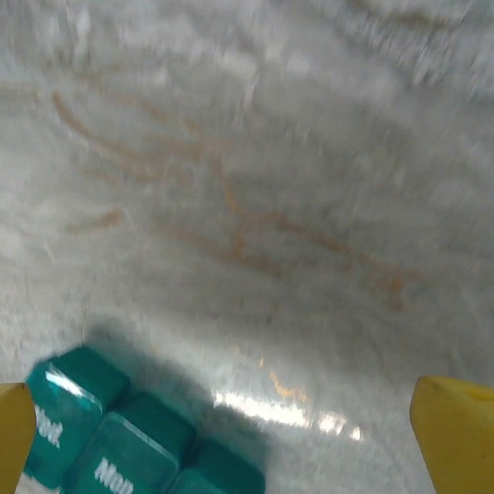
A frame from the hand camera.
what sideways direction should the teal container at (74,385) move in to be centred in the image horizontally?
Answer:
right
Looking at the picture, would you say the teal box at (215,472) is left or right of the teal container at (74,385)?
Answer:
right
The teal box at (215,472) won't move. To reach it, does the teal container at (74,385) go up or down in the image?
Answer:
down
